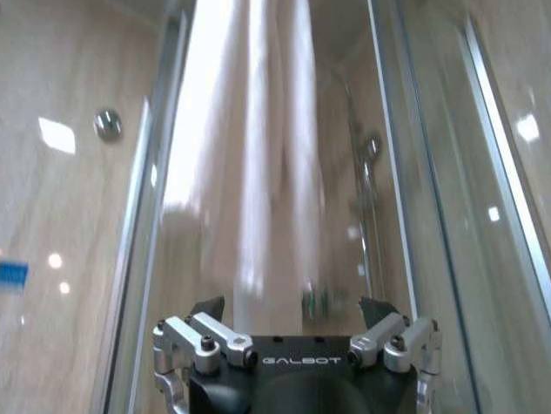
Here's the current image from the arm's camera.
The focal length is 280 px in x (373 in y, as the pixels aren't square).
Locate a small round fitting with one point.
107,125
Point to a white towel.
249,145
